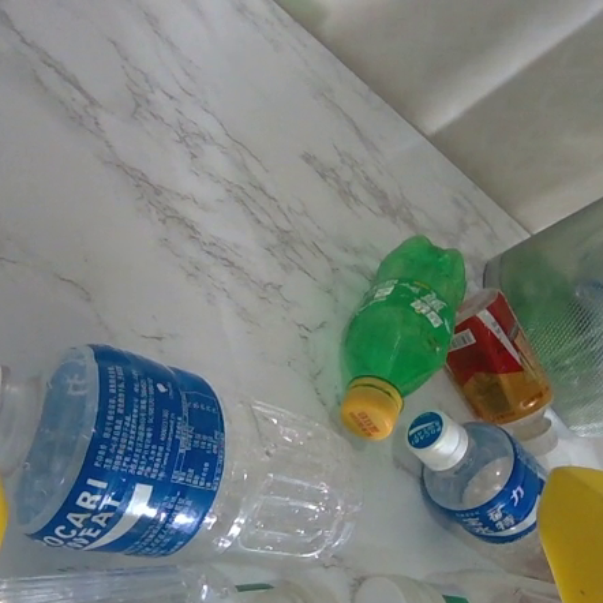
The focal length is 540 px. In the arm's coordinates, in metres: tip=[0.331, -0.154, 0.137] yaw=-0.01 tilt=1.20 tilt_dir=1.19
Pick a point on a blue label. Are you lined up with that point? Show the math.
Blue label: pixel (141, 497)
Going straight down, the gripper lands at: (70, 541)
Error right in the picture ≈ 0.012 m
Error up in the picture ≈ 0.012 m
Picture right, in the arm's axes = (cos(yaw), sin(yaw)) = (cos(-0.01), sin(-0.01)) = (1.000, -0.010)
Picture up, in the arm's axes = (-sin(yaw), cos(yaw)) = (0.010, 1.000)
Move = error right * picture right + error up * picture up = 0.012 * (1.000, -0.010) + 0.012 * (0.010, 1.000) = (0.012, 0.012) m
Goal = tip + move = (0.331, -0.154) + (0.012, 0.012) = (0.343, -0.142) m
Distance to move = sqrt(0.012^2 + 0.012^2) = 0.017 m
Lined up (within 0.02 m)? 0.017 < 0.02, so yes
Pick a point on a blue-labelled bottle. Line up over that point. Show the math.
Blue-labelled bottle: pixel (120, 450)
Going straight down, the gripper lands at: (70, 541)
Error right in the picture ≈ 0.001 m
Error up in the picture ≈ 0.022 m
Picture right, in the arm's axes = (cos(yaw), sin(yaw)) = (cos(-0.01), sin(-0.01)) = (1.000, -0.010)
Picture up, in the arm's axes = (-sin(yaw), cos(yaw)) = (0.010, 1.000)
Move = error right * picture right + error up * picture up = 0.001 * (1.000, -0.010) + 0.022 * (0.010, 1.000) = (0.001, 0.022) m
Goal = tip + move = (0.331, -0.154) + (0.001, 0.022) = (0.332, -0.132) m
Distance to move = sqrt(0.001^2 + 0.022^2) = 0.022 m
Lined up already (within 0.02 m)? 0.022 >= 0.02, so no
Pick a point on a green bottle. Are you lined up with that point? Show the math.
Green bottle: pixel (399, 330)
Going straight down, the gripper lands at: (70, 541)
Error right in the picture ≈ 0.166 m
Error up in the picture ≈ 0.132 m
Picture right, in the arm's axes = (cos(yaw), sin(yaw)) = (cos(-0.01), sin(-0.01)) = (1.000, -0.010)
Picture up, in the arm's axes = (-sin(yaw), cos(yaw)) = (0.010, 1.000)
Move = error right * picture right + error up * picture up = 0.166 * (1.000, -0.010) + 0.132 * (0.010, 1.000) = (0.167, 0.130) m
Goal = tip + move = (0.331, -0.154) + (0.167, 0.130) = (0.498, -0.024) m
Distance to move = sqrt(0.167^2 + 0.130^2) = 0.212 m
Lined up (within 0.02 m)? 0.212 >= 0.02, so no
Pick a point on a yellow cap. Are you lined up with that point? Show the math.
Yellow cap: pixel (371, 405)
Going straight down, the gripper lands at: (70, 541)
Error right in the picture ≈ 0.149 m
Error up in the picture ≈ 0.084 m
Picture right, in the arm's axes = (cos(yaw), sin(yaw)) = (cos(-0.01), sin(-0.01)) = (1.000, -0.010)
Picture up, in the arm's axes = (-sin(yaw), cos(yaw)) = (0.010, 1.000)
Move = error right * picture right + error up * picture up = 0.149 * (1.000, -0.010) + 0.084 * (0.010, 1.000) = (0.150, 0.083) m
Goal = tip + move = (0.331, -0.154) + (0.150, 0.083) = (0.481, -0.071) m
Distance to move = sqrt(0.150^2 + 0.083^2) = 0.171 m
Lined up (within 0.02 m)? 0.171 >= 0.02, so no
